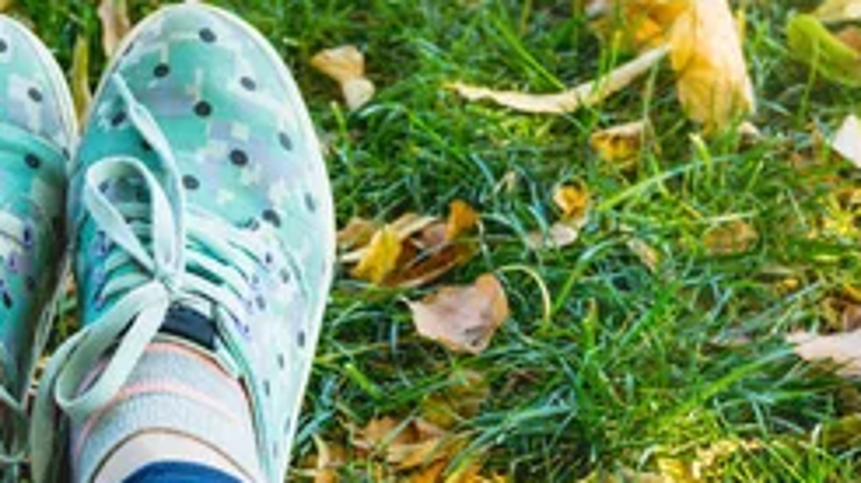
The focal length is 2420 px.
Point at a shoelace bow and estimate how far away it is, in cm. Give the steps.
Location: (145, 271)
Endpoints: (89, 418), (173, 148)
Apparent span = √((173 − 89)² + (418 − 148)²) = 283 px
True span ≈ 9.6 cm
Depth = focal length × true span ÷ apparent span = 2420 × 9.6 ÷ 283 = 82.1 cm
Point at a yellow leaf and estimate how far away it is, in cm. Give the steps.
Location: (568, 92)
Endpoints: (467, 99), (670, 54)
Apparent span = √((670 − 467)² + (99 − 54)²) = 208 px
True span ≈ 8.1 cm
Depth = focal length × true span ÷ apparent span = 2420 × 8.1 ÷ 208 = 94.2 cm
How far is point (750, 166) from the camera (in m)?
0.925
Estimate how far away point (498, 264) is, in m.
0.905
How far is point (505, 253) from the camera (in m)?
0.908
